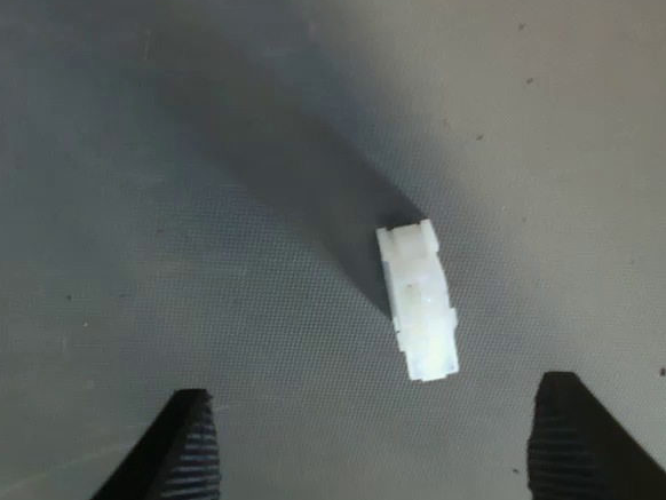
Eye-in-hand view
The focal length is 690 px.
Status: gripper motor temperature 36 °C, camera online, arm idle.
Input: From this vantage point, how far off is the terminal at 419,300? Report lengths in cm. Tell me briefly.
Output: About 12.7 centimetres from the camera.
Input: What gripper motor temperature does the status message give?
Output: The status message gives a gripper motor temperature of 36 °C.
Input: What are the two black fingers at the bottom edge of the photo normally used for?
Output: They are normally used for gripping and picking up objects.
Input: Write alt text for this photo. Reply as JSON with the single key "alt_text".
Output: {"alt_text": "A small white piece lies on a grey surface and casts a dark shadow, with two black gripper fingers at the bottom of the view."}
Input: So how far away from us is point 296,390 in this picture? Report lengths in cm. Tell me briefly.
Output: Its depth is about 16.5 centimetres.
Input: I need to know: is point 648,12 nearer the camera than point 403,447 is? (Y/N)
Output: Y
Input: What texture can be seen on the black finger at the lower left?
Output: It has a row of ridges along its inner side.
